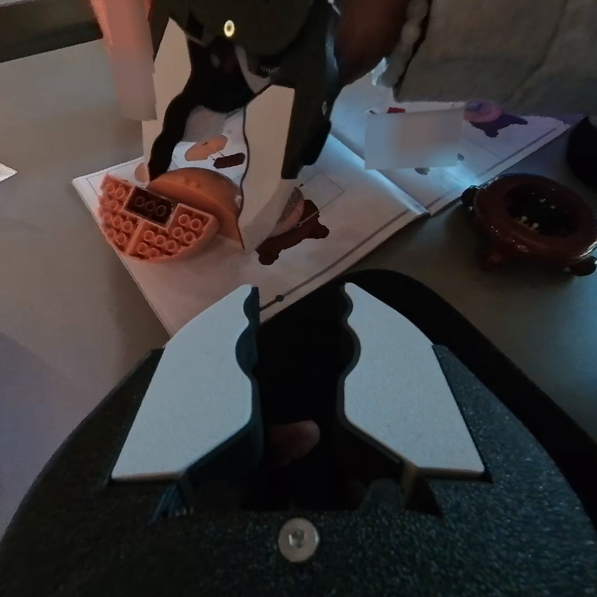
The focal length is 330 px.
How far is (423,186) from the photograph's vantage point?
0.851ft

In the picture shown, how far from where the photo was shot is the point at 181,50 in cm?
17.8

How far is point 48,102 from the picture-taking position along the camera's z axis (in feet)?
0.96

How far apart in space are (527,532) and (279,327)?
0.14 meters

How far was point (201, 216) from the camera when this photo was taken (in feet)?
0.60

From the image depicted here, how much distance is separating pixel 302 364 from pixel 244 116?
131mm

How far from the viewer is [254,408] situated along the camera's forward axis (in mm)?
74

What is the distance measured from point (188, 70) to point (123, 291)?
0.13 metres

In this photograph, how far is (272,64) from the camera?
166mm

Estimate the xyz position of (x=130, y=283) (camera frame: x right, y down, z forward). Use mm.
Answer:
(-102, -8, 201)

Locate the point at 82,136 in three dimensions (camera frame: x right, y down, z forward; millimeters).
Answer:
(-175, -130, 273)

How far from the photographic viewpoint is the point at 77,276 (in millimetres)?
202

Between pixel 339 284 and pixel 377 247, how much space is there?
0.164 ft

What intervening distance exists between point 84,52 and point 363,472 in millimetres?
453

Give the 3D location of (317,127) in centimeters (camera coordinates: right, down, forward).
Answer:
(0.9, -8.3, 16.4)

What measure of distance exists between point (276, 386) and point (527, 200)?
21.5 cm

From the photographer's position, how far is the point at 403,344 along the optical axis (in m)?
0.09

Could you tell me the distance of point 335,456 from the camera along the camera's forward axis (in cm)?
14.2
